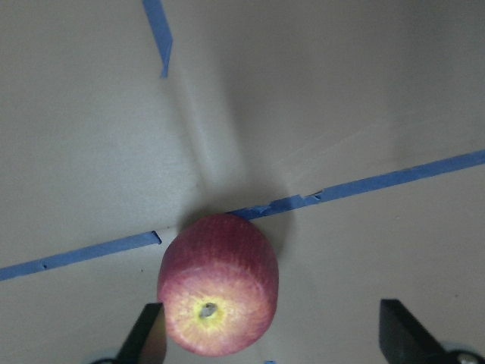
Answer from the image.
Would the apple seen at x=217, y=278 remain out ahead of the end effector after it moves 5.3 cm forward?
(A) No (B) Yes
(A)
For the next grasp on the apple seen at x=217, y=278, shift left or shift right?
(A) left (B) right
(A)
